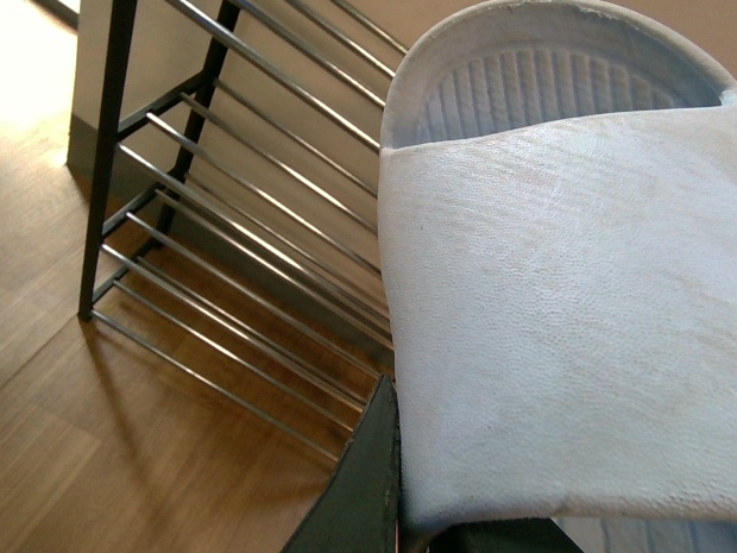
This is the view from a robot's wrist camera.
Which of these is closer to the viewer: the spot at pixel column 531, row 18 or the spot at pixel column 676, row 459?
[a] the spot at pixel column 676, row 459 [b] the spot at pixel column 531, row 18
a
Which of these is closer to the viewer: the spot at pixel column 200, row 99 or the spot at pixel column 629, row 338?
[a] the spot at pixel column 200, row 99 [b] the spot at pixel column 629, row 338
b
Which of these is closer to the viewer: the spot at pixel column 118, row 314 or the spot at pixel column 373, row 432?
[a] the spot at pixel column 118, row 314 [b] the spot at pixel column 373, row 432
b
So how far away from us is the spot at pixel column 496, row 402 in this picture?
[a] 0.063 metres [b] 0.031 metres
a
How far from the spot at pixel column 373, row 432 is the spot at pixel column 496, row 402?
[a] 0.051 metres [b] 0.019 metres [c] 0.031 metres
b
